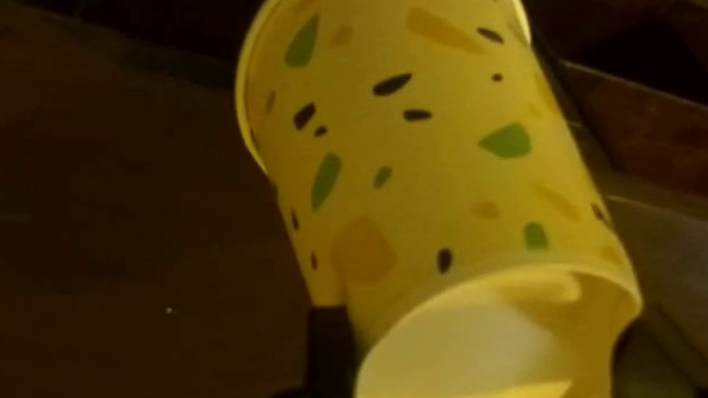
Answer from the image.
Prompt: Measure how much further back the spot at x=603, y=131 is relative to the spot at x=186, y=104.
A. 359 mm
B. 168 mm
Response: B

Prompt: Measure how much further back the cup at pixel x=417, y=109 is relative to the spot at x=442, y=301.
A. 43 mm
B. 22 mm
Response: B

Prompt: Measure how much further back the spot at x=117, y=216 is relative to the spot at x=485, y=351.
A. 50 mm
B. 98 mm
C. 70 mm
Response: B

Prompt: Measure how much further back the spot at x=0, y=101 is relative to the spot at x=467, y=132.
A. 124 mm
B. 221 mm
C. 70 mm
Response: C

